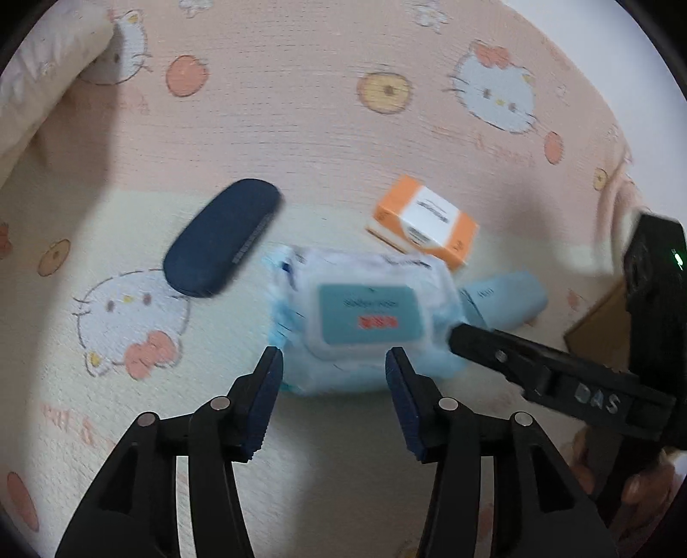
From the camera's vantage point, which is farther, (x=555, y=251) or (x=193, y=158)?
(x=555, y=251)

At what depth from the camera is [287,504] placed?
0.13 meters

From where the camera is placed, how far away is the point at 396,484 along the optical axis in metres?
0.15

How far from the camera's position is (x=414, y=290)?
7.60 inches

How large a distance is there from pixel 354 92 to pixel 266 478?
39.7 centimetres

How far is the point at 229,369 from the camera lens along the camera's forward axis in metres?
0.18

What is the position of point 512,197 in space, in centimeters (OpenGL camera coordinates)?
(28.4, 14.5, -35.2)

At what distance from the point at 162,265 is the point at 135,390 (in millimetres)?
123

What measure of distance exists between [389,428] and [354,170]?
0.936ft

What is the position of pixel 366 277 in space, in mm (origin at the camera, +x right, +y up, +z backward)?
(18, 5, -187)

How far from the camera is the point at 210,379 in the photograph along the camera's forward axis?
0.549 feet

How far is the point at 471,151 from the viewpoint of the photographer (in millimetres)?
315

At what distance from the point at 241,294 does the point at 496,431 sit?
8.18 inches

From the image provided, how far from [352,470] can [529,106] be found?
0.55 metres

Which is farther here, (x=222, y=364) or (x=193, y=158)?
(x=193, y=158)

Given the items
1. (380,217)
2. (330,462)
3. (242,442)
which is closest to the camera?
(242,442)

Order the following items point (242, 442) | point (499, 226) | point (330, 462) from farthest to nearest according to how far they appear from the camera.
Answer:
1. point (499, 226)
2. point (330, 462)
3. point (242, 442)

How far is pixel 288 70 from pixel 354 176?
170mm

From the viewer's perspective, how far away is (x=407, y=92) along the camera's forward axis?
26.9cm

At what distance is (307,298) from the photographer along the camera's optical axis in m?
0.17

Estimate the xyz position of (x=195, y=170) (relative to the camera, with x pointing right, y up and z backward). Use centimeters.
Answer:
(-19.2, 15.1, -28.5)

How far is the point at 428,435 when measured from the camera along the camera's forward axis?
68mm

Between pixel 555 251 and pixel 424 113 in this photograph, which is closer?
pixel 424 113
